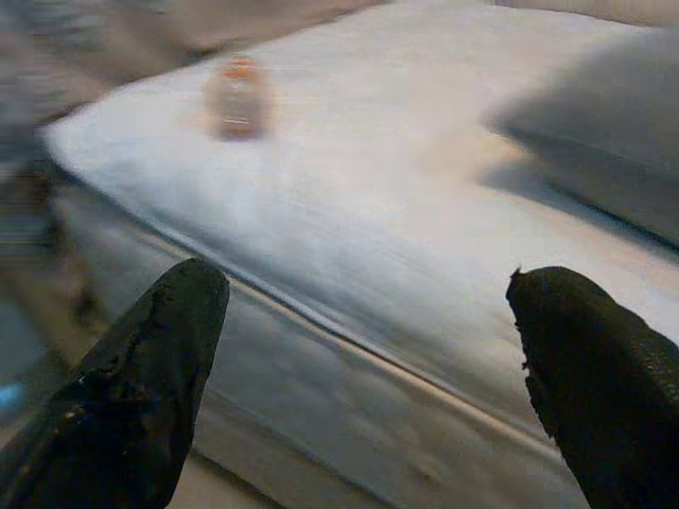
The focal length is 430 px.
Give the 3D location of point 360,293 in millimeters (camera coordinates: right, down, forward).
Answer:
(20, 36, 387)

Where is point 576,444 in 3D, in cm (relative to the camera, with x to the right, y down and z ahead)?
(4.3, 3.4, 7.7)

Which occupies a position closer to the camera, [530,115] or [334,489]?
[530,115]

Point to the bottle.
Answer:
(236,98)

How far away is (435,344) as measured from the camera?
362 millimetres

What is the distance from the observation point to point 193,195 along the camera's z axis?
45.7 centimetres

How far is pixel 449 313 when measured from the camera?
358mm

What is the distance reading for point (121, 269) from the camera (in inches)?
20.25

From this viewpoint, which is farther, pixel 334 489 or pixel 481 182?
pixel 334 489

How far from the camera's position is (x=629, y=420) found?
0.07 meters

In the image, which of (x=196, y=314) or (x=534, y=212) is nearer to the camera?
(x=196, y=314)

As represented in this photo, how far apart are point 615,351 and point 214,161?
1.529 ft

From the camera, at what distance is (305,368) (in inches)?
17.53

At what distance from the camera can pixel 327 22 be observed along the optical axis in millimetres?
958

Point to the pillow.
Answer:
[605, 139]

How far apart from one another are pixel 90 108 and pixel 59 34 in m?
0.10

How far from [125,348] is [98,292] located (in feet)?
1.91

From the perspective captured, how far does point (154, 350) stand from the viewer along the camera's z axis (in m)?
0.07

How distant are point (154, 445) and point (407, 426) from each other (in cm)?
39.1
